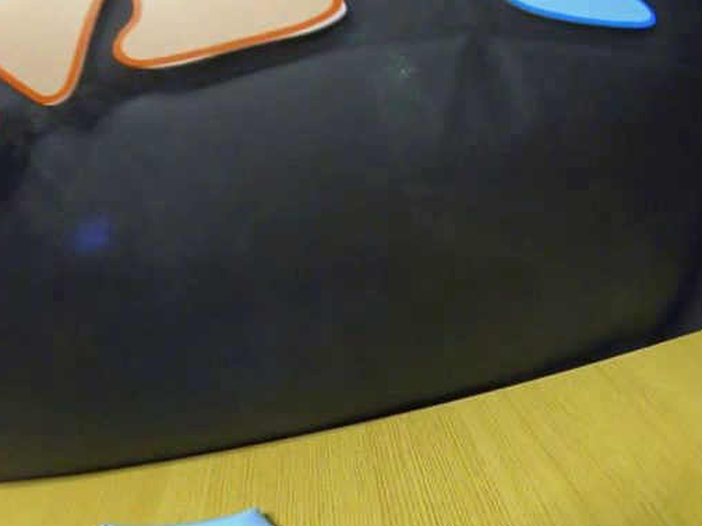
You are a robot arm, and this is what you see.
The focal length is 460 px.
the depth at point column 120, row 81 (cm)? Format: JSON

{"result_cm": 23.7}

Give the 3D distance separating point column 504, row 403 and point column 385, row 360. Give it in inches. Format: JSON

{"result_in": 4.4}

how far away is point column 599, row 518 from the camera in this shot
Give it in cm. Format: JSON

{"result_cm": 20.1}

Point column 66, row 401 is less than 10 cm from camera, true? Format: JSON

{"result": false}

